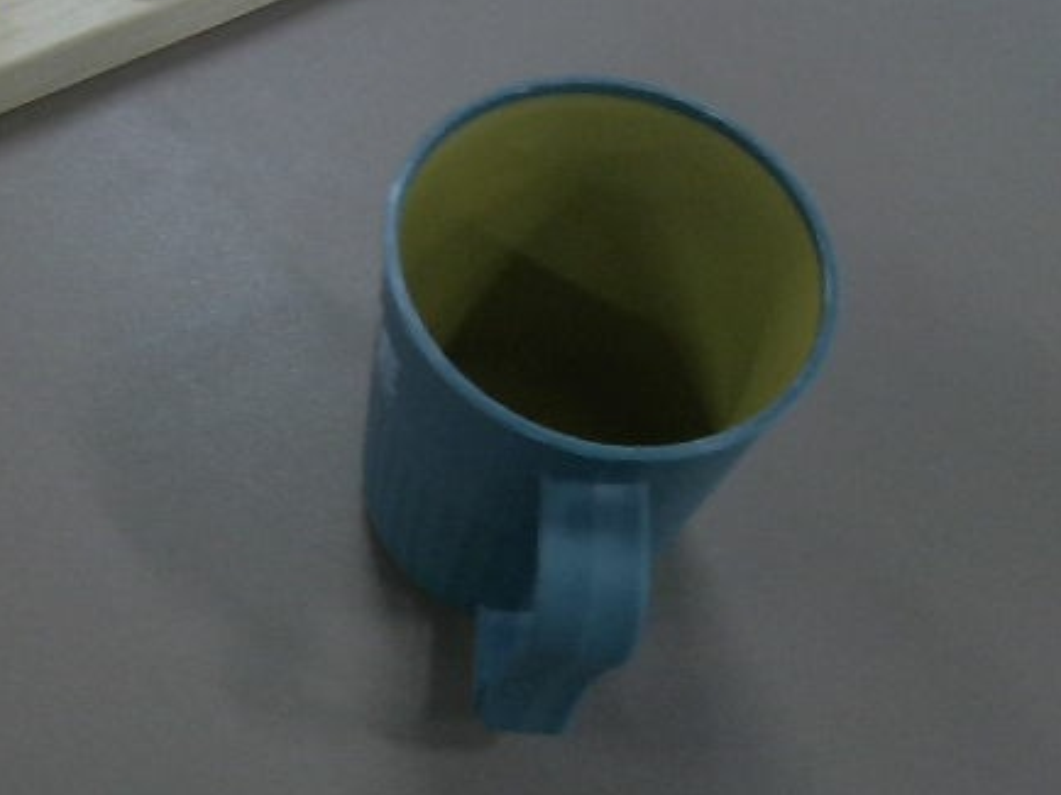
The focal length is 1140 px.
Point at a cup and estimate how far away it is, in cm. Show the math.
Position in the image: (609, 292)
Edges: (408, 575), (714, 114)
Span in pixels = sqrt((714 - 408)^2 + (575 - 114)^2) = 553 px
Physical span ≈ 11.7 cm
Depth = focal length * physical span / span in pixels = 1140 * 11.7 / 553 = 24.1 cm
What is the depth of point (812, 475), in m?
0.292
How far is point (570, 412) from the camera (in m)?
0.285
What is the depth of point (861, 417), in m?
0.303
